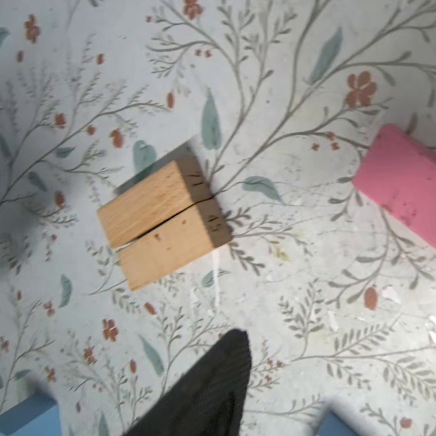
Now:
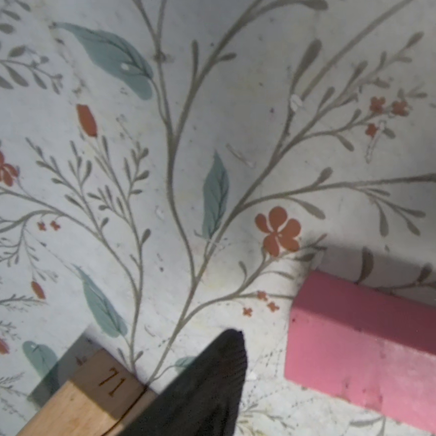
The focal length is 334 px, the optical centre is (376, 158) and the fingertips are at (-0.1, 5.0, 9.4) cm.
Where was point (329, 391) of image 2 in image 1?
[379, 200]
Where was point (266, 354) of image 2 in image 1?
[315, 184]
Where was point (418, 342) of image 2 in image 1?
out of view
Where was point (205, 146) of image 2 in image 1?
[335, 20]
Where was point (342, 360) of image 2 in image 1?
[398, 176]
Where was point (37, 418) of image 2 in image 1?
[131, 191]
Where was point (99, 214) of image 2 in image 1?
[243, 52]
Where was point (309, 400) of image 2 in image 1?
[332, 231]
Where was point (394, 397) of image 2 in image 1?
[425, 214]
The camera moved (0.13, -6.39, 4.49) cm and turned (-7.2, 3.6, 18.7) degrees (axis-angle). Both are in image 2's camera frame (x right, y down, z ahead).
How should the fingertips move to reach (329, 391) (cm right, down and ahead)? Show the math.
Match in image 1: (379, 200)
Lens distortion: small
Without the rotation = (379, 200) rotated by (7.2, -3.6, -18.7) degrees = (365, 159)
Disparity in y = 159 - 391 = -232 px
Pixels from centre = 159 - 158 = 1 px
Depth = (focal length * move down - pixels from centre * move ahead) / disparity = (334 * (-6.39) - 1 * 4.49) / (-232) = (-2134.26 - 4.49) / (-232) = -2138.75 / (-232) = 9.2 cm
Right of the camera ~ -1.3 cm
Down from the camera ~ 6.0 cm
From the fingertips = (right, down, depth) - fingertips = (-1.3, 6.0, 9.2) - (-0.1, 5.0, 9.4) = (-1.2, 1.0, -0.2) cm
Would the fingertips close on that exact spot? yes
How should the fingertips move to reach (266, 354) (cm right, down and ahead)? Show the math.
Match in image 1: (315, 184)
Lens distortion: small
Without the rotation = (315, 184) rotated by (7.2, -3.6, -18.7) degrees = (299, 164)
Disparity in y = 164 - 354 = -190 px
Pixels from centre = 164 - 158 = 6 px
Depth = (focal length * move down - pixels from centre * move ahead) / disparity = (334 * (-6.39) - 6 * 4.49) / (-190) = (-2134.26 - 26.94) / (-190) = -2161.2 / (-190) = 11.4 cm
Right of the camera ~ -3.7 cm
Down from the camera ~ 6.3 cm
From the fingertips = (right, down, depth) - fingertips = (-3.7, 6.3, 11.4) - (-0.1, 5.0, 9.4) = (-3.6, 1.3, 2.0) cm
Would the fingertips close on that exact spot? no
